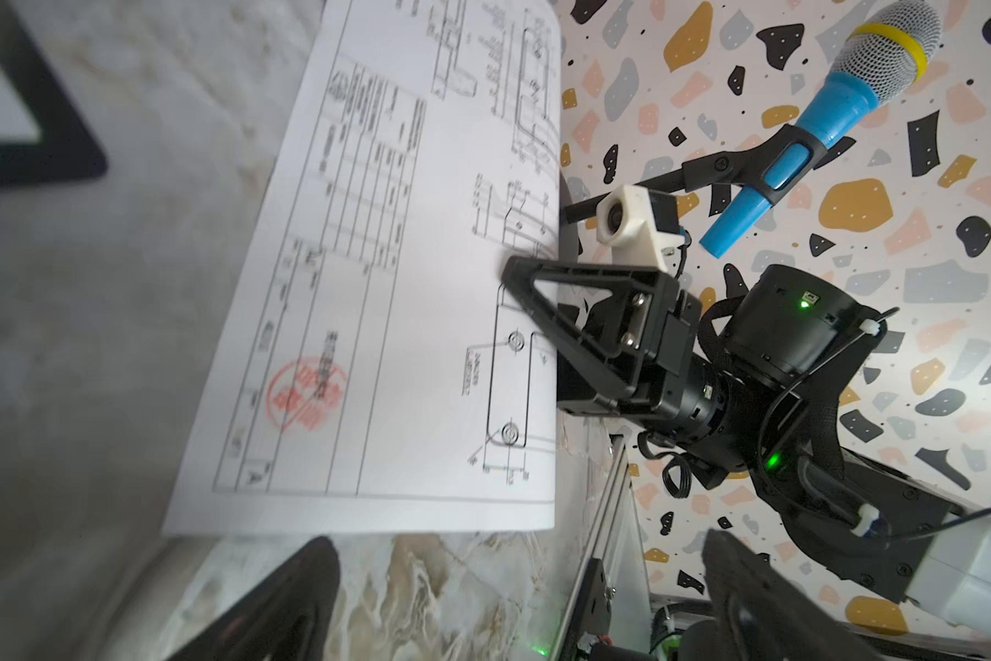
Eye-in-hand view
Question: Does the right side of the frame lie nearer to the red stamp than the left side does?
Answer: no

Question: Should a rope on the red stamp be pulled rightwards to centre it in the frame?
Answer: yes

